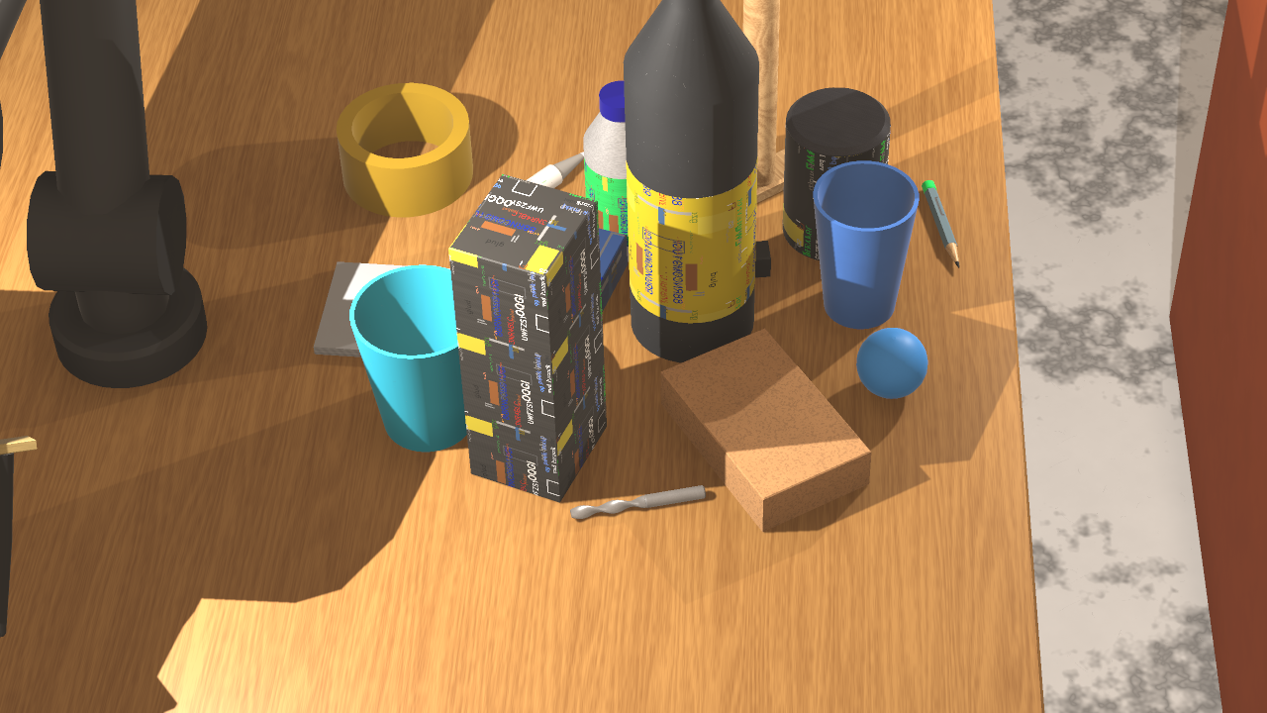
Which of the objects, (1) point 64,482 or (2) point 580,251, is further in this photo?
(1) point 64,482

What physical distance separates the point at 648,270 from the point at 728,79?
17.3 centimetres

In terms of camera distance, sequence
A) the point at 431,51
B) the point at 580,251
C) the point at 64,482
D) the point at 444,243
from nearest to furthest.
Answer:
1. the point at 580,251
2. the point at 64,482
3. the point at 444,243
4. the point at 431,51

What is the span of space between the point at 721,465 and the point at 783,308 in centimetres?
17.1

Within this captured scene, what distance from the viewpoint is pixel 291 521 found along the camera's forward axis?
164.4 centimetres

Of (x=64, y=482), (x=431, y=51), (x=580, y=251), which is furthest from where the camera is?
(x=431, y=51)

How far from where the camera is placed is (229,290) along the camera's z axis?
180.0 cm

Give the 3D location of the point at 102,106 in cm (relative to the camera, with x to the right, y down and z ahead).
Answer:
(-34.8, -16.4, 162.7)

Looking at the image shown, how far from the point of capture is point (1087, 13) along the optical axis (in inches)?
119.01

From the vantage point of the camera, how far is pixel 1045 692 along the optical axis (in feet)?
7.58

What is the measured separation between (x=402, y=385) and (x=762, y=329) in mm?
259

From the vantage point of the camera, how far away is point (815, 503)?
1637mm

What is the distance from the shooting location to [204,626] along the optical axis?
5.194 feet

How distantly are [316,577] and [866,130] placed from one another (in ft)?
1.63

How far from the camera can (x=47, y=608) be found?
159.6 cm

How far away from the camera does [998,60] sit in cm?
296.2

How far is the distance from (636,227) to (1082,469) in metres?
0.96

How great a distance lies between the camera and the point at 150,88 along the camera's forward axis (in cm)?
196.4

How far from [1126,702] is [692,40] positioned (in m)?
1.00

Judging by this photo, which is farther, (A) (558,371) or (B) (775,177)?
(B) (775,177)

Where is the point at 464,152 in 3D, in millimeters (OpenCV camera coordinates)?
(-126, -152, 1849)

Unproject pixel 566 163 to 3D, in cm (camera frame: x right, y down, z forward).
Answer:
(-5.0, -14.5, 187.0)

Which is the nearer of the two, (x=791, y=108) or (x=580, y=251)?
(x=580, y=251)
